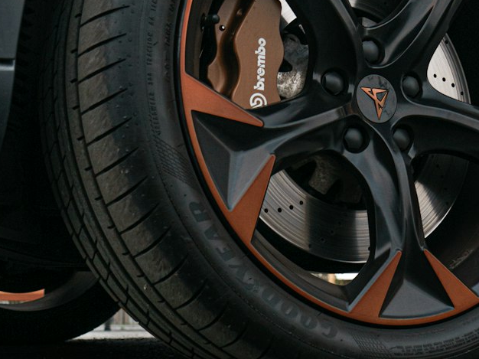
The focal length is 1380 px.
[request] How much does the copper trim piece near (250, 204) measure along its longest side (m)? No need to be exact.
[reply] Roughly 0.1m.
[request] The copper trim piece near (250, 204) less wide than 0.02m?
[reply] no
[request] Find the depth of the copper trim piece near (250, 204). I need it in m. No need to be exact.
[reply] About 1.5m from the camera.
